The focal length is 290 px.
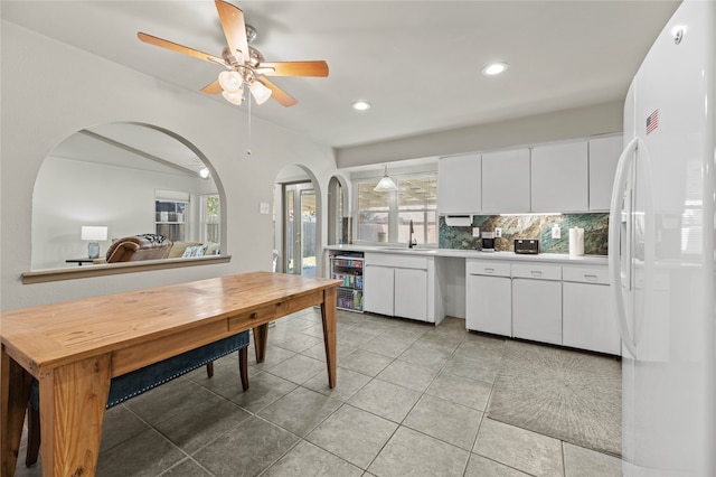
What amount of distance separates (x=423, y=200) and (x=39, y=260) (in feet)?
21.1

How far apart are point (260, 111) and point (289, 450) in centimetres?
310

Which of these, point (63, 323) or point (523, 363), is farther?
point (523, 363)

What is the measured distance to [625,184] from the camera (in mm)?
1134

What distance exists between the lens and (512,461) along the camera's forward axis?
1.55m

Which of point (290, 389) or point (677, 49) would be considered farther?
point (290, 389)

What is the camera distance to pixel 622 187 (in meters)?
1.08

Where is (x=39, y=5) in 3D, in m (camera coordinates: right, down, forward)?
(-1.83, -1.34, 1.69)

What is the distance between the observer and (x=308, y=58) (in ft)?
7.21

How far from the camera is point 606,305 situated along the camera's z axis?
8.89 feet

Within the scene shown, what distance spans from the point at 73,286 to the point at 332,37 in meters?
2.51

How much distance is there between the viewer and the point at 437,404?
2.04m

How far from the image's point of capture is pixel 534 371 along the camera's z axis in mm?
2512

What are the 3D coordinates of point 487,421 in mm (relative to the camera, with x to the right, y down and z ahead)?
(818, 1157, 1863)

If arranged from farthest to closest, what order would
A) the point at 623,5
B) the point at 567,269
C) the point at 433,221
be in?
1. the point at 433,221
2. the point at 567,269
3. the point at 623,5

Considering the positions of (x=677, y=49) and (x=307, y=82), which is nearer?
(x=677, y=49)

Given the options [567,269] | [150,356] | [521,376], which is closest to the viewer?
[150,356]

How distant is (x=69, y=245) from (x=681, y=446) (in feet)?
24.5

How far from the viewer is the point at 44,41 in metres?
1.96

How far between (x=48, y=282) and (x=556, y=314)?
13.8 ft

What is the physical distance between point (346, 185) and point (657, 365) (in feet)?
14.4

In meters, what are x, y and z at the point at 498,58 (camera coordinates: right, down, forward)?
(1.04, -1.33, 2.19)

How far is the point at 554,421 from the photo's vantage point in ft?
6.12
